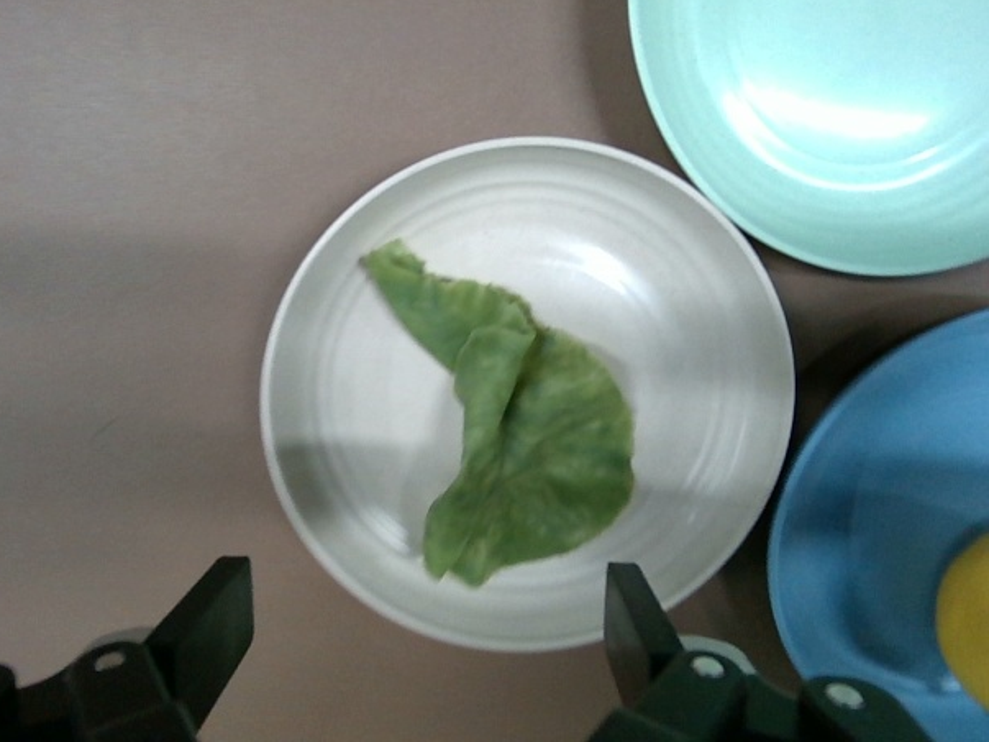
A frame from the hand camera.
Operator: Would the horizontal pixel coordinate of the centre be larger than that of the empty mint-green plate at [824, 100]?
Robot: no
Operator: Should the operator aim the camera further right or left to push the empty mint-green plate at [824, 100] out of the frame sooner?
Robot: left
